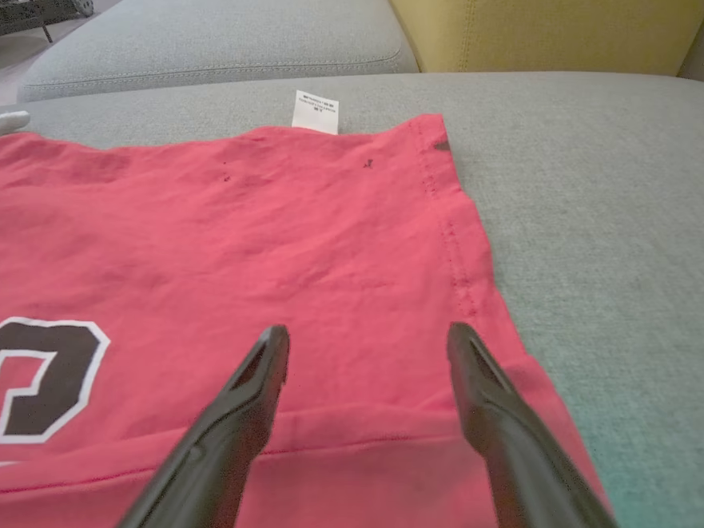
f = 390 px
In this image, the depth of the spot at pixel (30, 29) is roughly 210 cm.
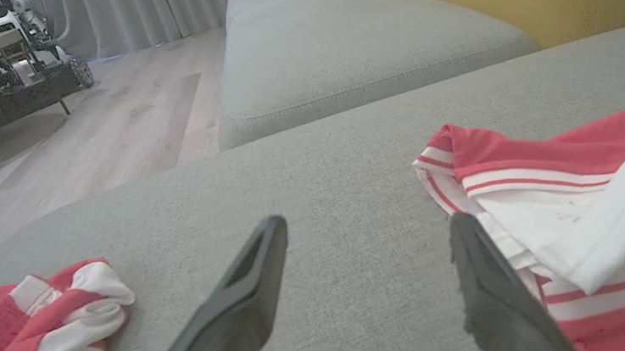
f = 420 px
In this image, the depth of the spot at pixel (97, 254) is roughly 35 cm.
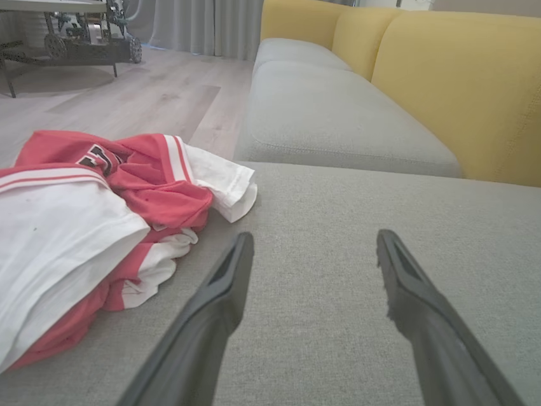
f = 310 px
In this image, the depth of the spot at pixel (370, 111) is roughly 87 cm.
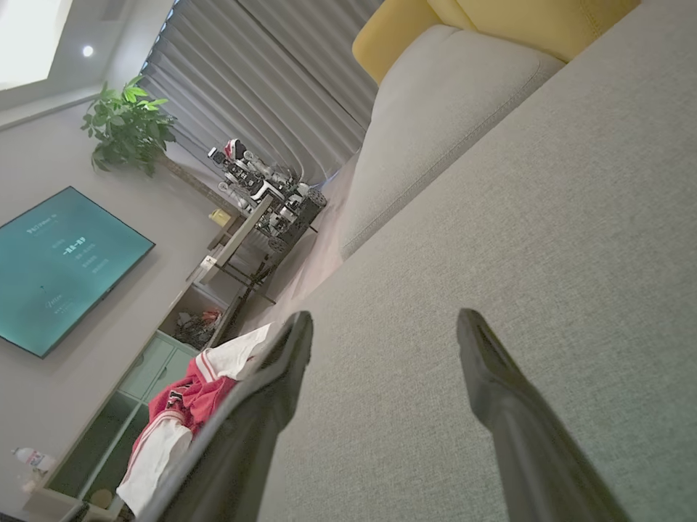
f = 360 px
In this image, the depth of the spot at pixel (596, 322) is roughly 17 cm.
